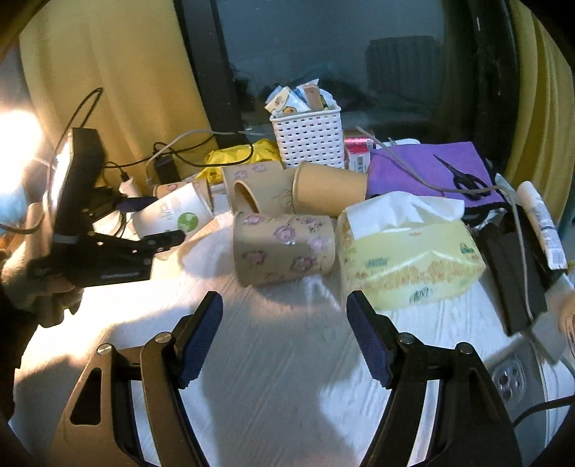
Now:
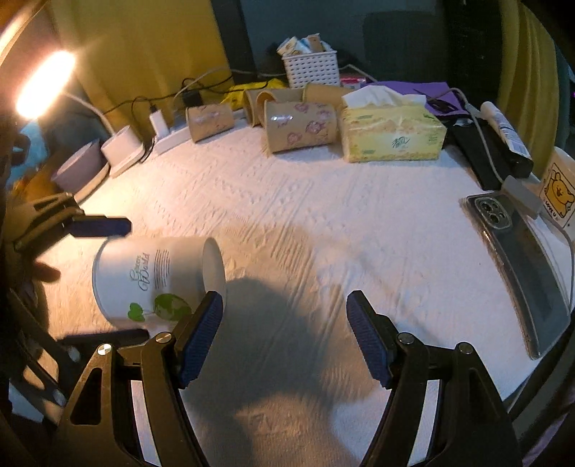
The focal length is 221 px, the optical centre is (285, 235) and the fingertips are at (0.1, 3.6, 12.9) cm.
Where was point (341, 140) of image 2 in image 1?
[339, 273]
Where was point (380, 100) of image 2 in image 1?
[402, 218]
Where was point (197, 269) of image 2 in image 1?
out of view
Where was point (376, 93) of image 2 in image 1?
[398, 208]
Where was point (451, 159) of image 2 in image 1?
[477, 286]
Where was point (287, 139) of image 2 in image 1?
[265, 279]
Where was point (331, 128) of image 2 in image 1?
[326, 262]
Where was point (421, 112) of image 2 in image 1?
[457, 242]
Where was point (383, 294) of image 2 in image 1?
out of view
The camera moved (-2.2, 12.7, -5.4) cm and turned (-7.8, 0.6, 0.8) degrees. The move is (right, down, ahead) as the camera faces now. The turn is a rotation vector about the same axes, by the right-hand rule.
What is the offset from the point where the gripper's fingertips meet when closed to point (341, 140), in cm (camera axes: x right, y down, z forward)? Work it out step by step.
In image 1: (339, 273)
Lens distortion: too large to triangulate
Depth ≈ 25.7 cm
Right of the camera ≈ 7.1 cm
Down from the camera ≈ -12.0 cm
From the fingertips = (right, down, depth) - fingertips = (7.1, -12.0, 25.7) - (0.1, 3.6, 12.9) = (7.0, -15.6, 12.8) cm
Would closing now pinch that exact spot? no
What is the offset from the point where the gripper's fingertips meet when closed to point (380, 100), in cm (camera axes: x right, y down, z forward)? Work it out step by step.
In image 1: (402, 218)
Lens distortion: too large to triangulate
Depth ≈ 21.3 cm
Right of the camera ≈ 11.5 cm
Down from the camera ≈ -16.4 cm
From the fingertips = (right, down, depth) - fingertips = (11.5, -16.4, 21.3) - (0.1, 3.6, 12.9) = (11.4, -20.0, 8.4) cm
Would closing now pinch that exact spot? no
